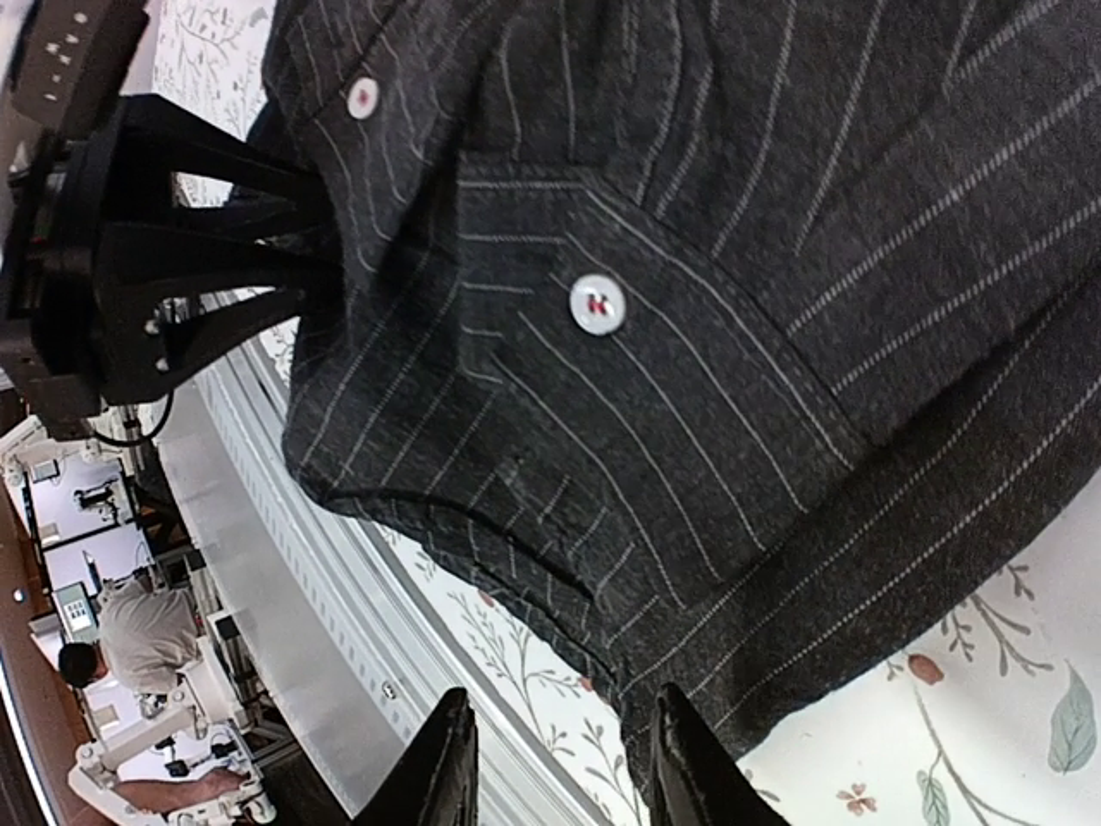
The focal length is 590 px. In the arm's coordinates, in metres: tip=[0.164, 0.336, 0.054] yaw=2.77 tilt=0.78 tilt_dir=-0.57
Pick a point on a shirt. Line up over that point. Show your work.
Shirt: at (688, 258)
Spot straight below the gripper: (673, 620)
Offset right in the picture ≈ 0.002 m
Offset up in the picture ≈ 0.073 m
Picture right, in the arm's axes = (cos(yaw), sin(yaw)) = (cos(2.77), sin(2.77)) = (-0.932, 0.363)
Picture up, in the arm's axes = (-sin(yaw), cos(yaw)) = (-0.363, -0.932)
Move = offset right × picture right + offset up × picture up = 0.002 × (-0.932, 0.363) + 0.073 × (-0.363, -0.932) = (-0.028, -0.067) m
Goal = tip + move = (0.164, 0.336) + (-0.028, -0.067) = (0.136, 0.269) m
Length of the move = √((-0.028)² + (-0.067)²) = 0.073 m
Lined up already (within 0.02 m)? 0.073 ≥ 0.02, so no
